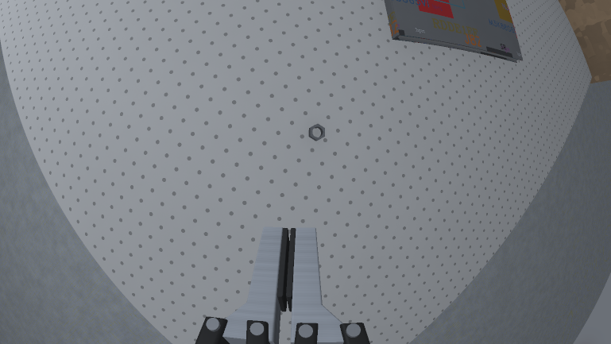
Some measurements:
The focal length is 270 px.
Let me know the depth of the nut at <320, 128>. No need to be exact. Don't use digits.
Seventeen centimetres
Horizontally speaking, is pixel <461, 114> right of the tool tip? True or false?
True
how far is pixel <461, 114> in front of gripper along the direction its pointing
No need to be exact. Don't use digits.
Twelve centimetres
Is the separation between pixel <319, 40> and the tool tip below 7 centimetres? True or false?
False
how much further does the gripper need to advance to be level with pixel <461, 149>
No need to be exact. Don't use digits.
Ten centimetres
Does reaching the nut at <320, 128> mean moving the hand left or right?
Right
